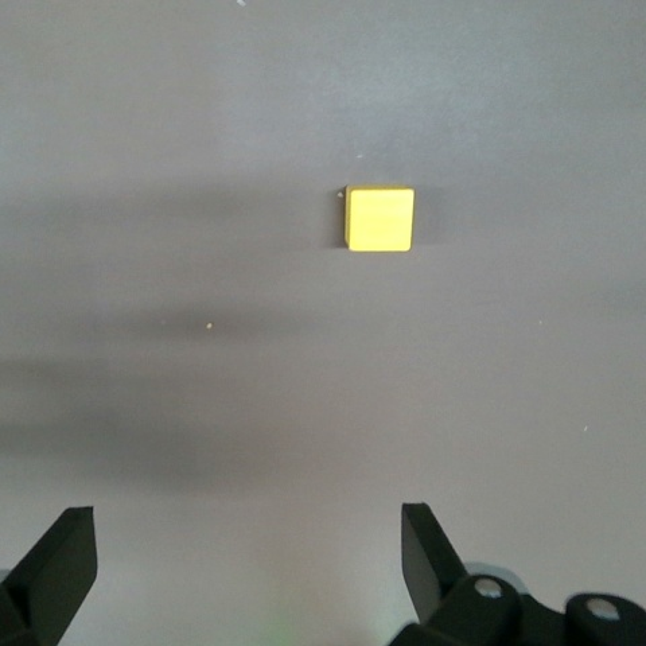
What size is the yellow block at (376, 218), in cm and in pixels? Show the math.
True span ≈ 5.4 cm
Edges: (346, 218), (412, 218)
Span in pixels = 412 − 346 = 66 px
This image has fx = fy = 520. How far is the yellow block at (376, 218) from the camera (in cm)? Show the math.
Distance = focal length × true span ÷ span in pixels = 520 × 5.4 ÷ 66 = 42.5 cm
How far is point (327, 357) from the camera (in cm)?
51.1
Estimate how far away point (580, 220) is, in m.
0.459
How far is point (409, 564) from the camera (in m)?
0.138
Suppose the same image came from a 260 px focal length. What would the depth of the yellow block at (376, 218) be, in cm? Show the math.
Distance = focal length × true span ÷ span in pixels = 260 × 5.4 ÷ 66 = 21.3 cm
